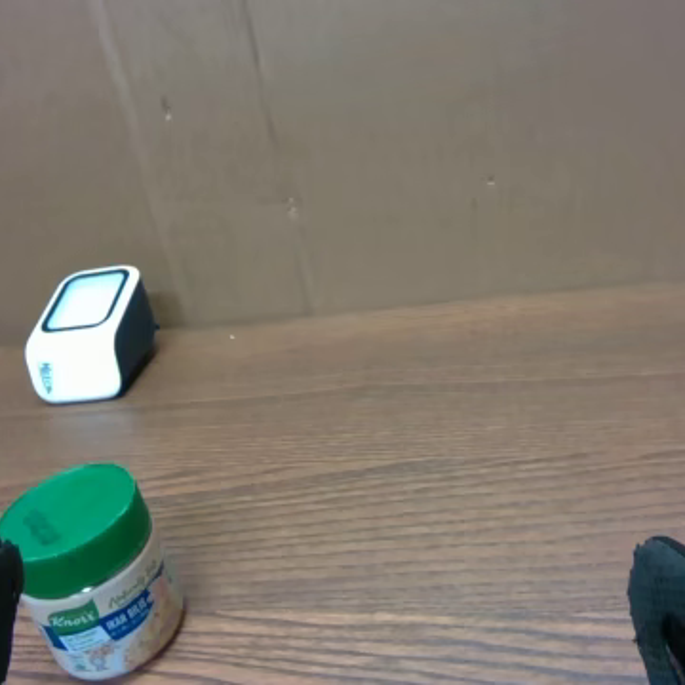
How far must the arm move sideways so the gripper is aligned with the jar? Use meters. A rough figure will do. 0.11 m left
Camera-to-jar range? Use meters. A rough figure will do. 0.27 m
Teleop question: on the wrist feed, do I drive up or down to aim at the jar? down
